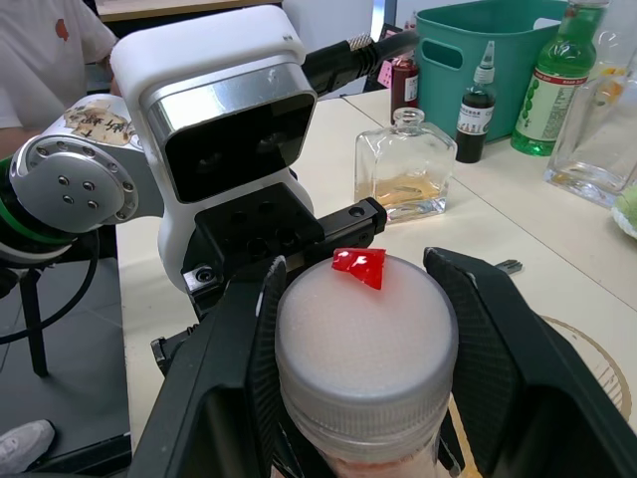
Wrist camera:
Does point (494,197) fall at a range of less than 10in from the camera?
=> Nope.
Okay, point (109,143) versus point (526,258): which one's closer to the camera?
=> Point (109,143).
Find the distance between point (332,340) and the camera.
=> 3.0in.
How far away does point (348,259) sit from the point where this was shot?
=> 3.5in.
What is the distance between point (494,197) and point (332,340), measured point to point?
=> 16.9in.
Along the viewing direction, how far away is point (22,215)?
=> 7.9in.
In this picture, how far from the camera is point (441,72)?
=> 20.2in.
Find the distance between point (526,258) and point (22,215).
=> 15.5in.
